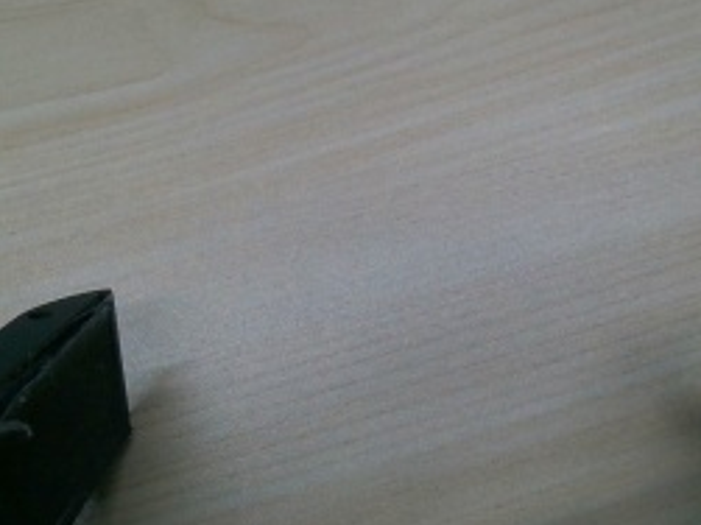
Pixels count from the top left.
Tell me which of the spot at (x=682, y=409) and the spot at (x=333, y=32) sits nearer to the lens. spot at (x=682, y=409)
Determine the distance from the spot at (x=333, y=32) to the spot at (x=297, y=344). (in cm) 7.2
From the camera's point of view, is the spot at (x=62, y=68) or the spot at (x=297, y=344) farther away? spot at (x=62, y=68)
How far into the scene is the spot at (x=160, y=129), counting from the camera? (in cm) 12.5
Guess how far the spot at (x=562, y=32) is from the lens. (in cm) 13.3
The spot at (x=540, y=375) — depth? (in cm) 9.9
